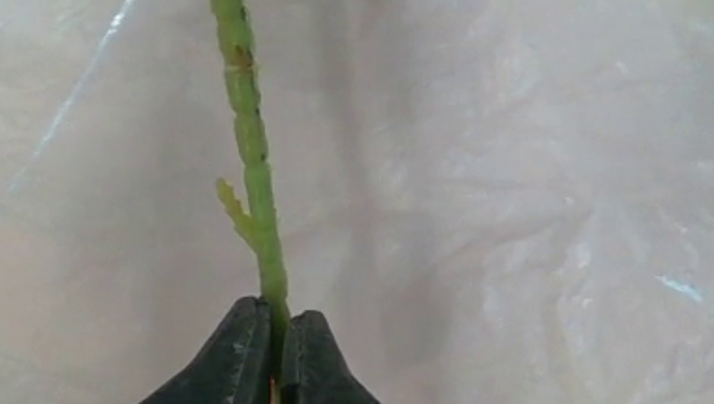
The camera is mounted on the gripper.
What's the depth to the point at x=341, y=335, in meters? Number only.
0.19
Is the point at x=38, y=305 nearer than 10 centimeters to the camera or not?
No.
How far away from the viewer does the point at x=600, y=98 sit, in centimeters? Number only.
19
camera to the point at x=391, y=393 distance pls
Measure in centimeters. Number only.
19
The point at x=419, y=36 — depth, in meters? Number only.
0.19
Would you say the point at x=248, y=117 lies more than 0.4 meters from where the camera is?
No.
